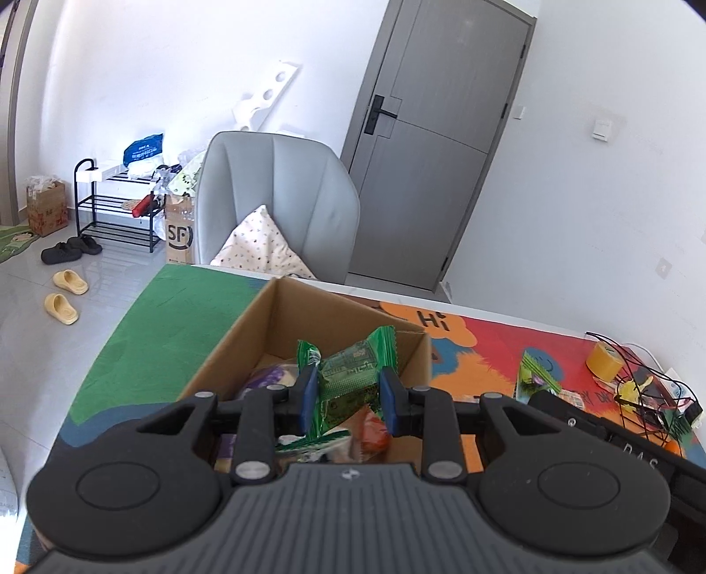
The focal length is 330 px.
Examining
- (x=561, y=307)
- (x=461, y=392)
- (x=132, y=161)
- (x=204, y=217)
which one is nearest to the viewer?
(x=461, y=392)

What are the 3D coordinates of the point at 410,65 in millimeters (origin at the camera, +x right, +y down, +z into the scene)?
(331, -1246, 1440)

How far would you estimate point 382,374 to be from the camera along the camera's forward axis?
13.3 centimetres

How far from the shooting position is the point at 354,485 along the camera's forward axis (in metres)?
0.055

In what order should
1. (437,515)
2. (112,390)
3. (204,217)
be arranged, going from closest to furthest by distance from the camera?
(437,515)
(112,390)
(204,217)

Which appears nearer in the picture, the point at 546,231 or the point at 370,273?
the point at 546,231

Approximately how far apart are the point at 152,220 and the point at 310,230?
1.253 m

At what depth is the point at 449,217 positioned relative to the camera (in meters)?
1.954

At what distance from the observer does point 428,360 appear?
26.5 cm

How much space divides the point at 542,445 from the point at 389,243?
78.98 inches

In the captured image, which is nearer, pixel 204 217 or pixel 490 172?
pixel 204 217

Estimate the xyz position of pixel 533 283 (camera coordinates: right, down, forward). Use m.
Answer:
(0.809, -0.055, 1.284)

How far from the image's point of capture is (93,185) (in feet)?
5.150

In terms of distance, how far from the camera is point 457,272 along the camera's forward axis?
78.51 inches

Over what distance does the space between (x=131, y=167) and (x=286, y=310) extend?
1.787m

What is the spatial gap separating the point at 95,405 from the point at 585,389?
2.302 feet

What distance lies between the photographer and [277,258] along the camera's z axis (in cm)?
84.0

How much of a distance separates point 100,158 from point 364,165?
1.705 meters

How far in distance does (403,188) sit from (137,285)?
1.567 meters

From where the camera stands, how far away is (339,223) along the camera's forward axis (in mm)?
902

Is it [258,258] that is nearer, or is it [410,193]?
[258,258]

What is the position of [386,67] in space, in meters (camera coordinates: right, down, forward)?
(0.202, -1.219, 1.443)

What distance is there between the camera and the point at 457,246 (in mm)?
2051
